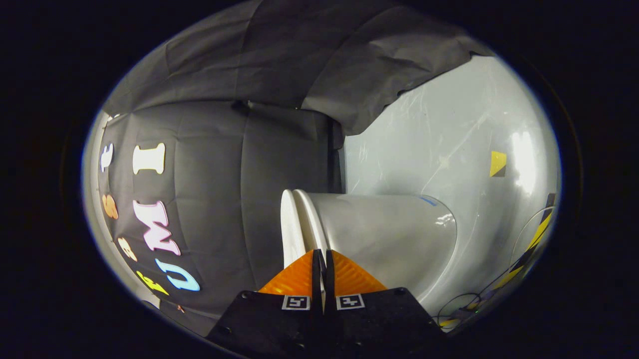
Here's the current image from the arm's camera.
camera to the surface at (367, 187) distance pls
In cm, please. A rough figure will do.
Answer: 64
How much farther into the scene does the creased black cloth wall located at (239, 164) lie than the pale glossy floor located at (449, 139), in cm? A rough figure will do.
Answer: 33
How far is it from the pale glossy floor located at (449, 139) over to the creased black cloth wall located at (239, 164), in cm? A rough figure will do.
Answer: 71
